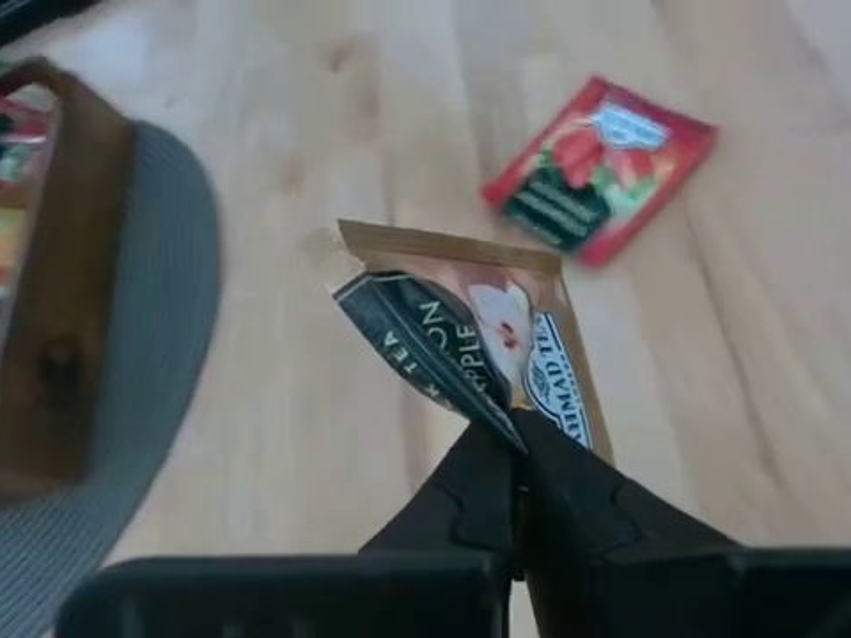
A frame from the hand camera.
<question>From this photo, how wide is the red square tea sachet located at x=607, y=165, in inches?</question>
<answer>2.9 inches.</answer>
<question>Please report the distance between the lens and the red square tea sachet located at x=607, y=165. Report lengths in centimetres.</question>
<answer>23.3 centimetres.</answer>
